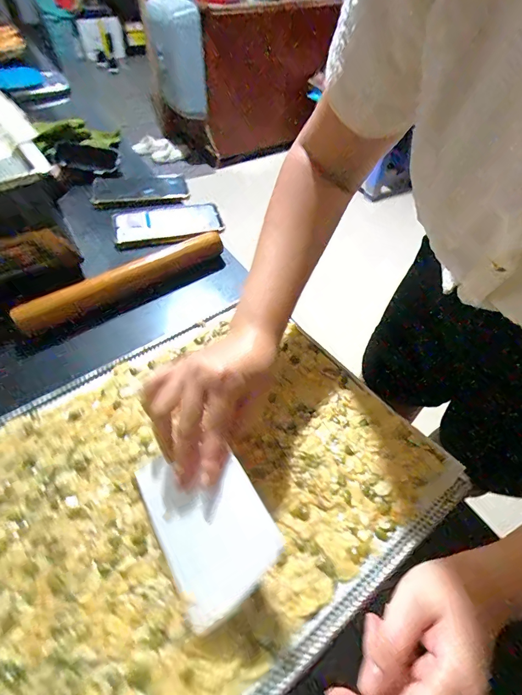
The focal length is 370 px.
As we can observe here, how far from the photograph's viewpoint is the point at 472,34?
0.196 metres

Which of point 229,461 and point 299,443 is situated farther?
point 299,443

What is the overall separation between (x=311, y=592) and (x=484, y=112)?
344 millimetres

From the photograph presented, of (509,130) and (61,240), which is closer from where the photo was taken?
(509,130)

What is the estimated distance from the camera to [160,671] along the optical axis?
9.91 inches

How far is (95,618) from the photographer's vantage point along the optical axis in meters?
0.268

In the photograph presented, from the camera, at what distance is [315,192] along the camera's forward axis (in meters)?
0.369

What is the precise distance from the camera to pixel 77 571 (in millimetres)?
287

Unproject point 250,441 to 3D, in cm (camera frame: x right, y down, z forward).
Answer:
(-1.0, 9.2, 35.8)

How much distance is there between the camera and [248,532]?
263mm

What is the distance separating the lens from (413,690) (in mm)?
213

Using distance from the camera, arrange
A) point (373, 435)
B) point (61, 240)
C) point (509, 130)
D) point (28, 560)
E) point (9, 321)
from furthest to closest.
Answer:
point (61, 240), point (9, 321), point (373, 435), point (28, 560), point (509, 130)

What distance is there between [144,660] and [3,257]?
0.437 m

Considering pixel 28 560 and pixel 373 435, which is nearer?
pixel 28 560

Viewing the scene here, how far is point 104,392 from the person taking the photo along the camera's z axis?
0.389m

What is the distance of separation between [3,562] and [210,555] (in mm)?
169

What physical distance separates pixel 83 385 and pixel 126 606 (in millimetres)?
213

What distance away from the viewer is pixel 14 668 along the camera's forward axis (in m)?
0.250

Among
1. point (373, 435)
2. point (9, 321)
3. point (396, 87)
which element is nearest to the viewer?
point (396, 87)

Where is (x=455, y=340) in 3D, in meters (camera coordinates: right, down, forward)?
(0.339, -0.013, 0.637)

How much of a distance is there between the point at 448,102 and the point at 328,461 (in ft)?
0.958

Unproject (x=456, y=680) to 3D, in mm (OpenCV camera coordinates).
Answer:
(111, 189, 208)

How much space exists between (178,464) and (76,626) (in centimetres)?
13.2
